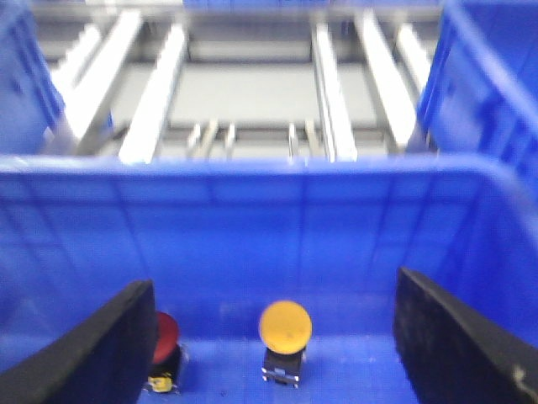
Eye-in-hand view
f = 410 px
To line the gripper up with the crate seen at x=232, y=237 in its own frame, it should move 3.3 centimetres left and 8.5 centimetres down.
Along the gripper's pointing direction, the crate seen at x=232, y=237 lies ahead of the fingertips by 21.1 centimetres.
